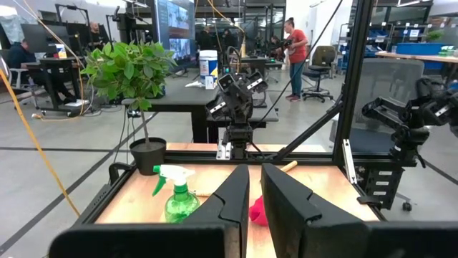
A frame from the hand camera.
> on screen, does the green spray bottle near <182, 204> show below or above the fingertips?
below
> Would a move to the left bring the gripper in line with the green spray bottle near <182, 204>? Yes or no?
yes
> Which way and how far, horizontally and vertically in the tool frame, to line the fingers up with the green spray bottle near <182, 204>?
left by 11.9 cm / down by 27.0 cm
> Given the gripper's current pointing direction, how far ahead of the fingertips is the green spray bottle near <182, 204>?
32.7 cm
